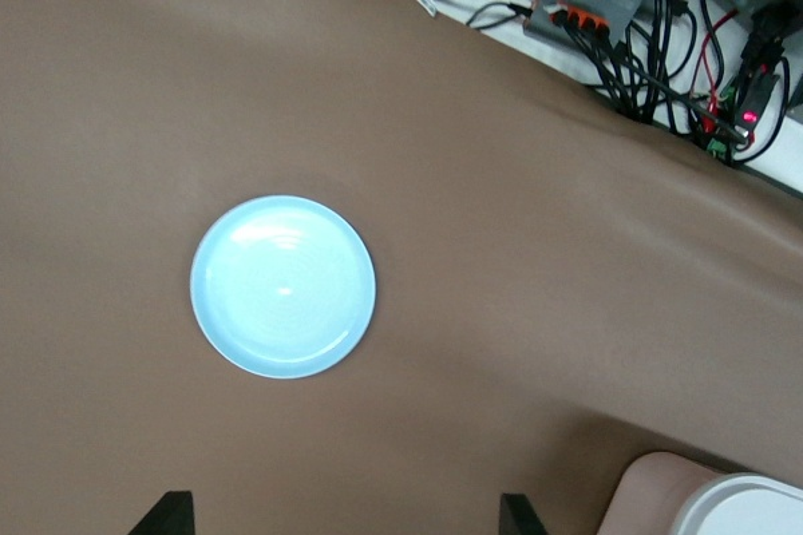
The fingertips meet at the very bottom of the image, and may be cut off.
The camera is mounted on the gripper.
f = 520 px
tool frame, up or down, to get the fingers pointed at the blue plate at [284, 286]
up
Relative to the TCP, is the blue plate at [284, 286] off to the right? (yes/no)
no
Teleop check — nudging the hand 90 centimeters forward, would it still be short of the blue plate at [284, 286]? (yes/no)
no
